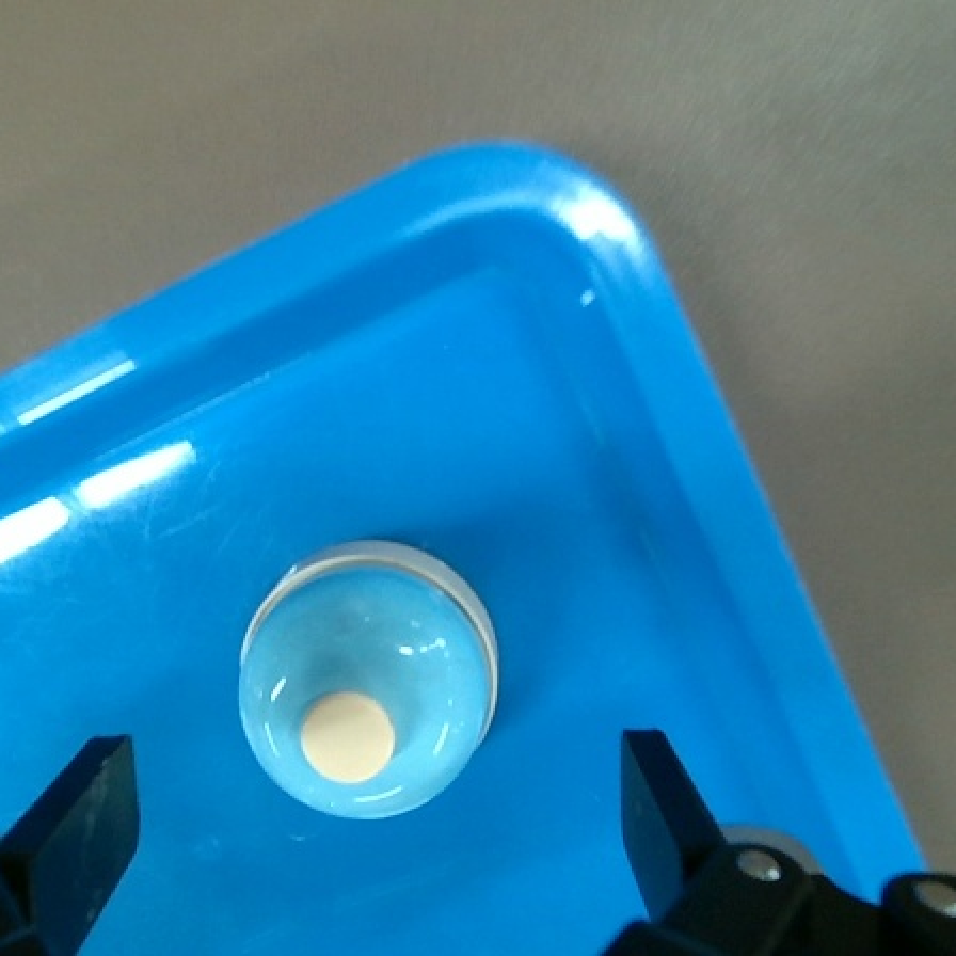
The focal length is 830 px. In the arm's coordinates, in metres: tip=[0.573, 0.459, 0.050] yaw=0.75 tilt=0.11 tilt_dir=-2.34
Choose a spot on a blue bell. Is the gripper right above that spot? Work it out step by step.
Blue bell: pixel (368, 703)
Where the gripper would land: (384, 725)
Error right in the picture ≈ -0.004 m
Error up in the picture ≈ 0.005 m
Picture right, in the arm's axes = (cos(yaw), sin(yaw)) = (cos(0.75), sin(0.75)) = (0.732, 0.682)
Picture up, in the arm's axes = (-sin(yaw), cos(yaw)) = (-0.682, 0.732)
Move = error right × picture right + error up × picture up = -0.004 × (0.732, 0.682) + 0.005 × (-0.682, 0.732) = (-0.006, 0.001) m
New position = tip + move = (0.573, 0.459) + (-0.006, 0.001) = (0.567, 0.460) m
Distance to move = √((-0.006)² + 0.001²) = 0.006 m
Lined up (within 0.02 m)? 0.006 < 0.02, so yes
